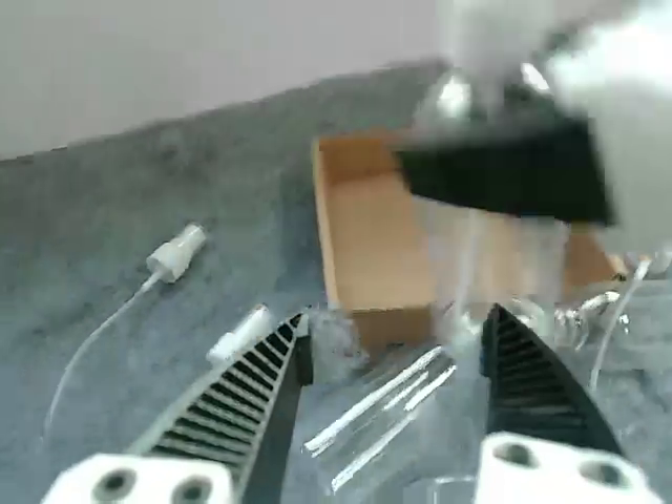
> Does the camera see the surface at (395,459) from a shorter distance than the surface at (137,449)?
Nope
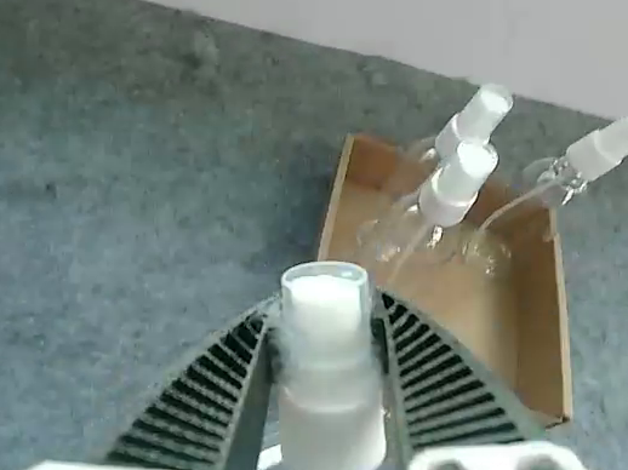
> Does the camera see the surface at (229,344) from a shorter distance than the surface at (347,27)?
Yep
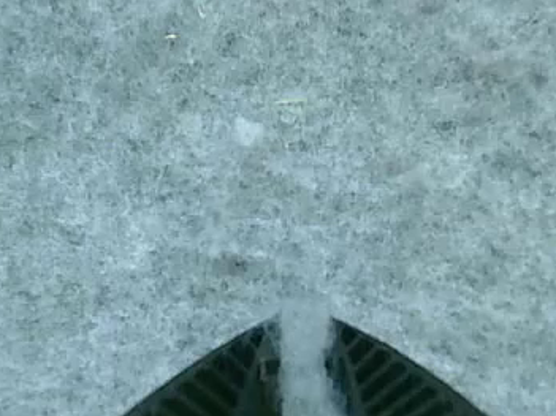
> Does the camera see the surface at (13,348) from a shorter distance than the surface at (483,336)?
Nope
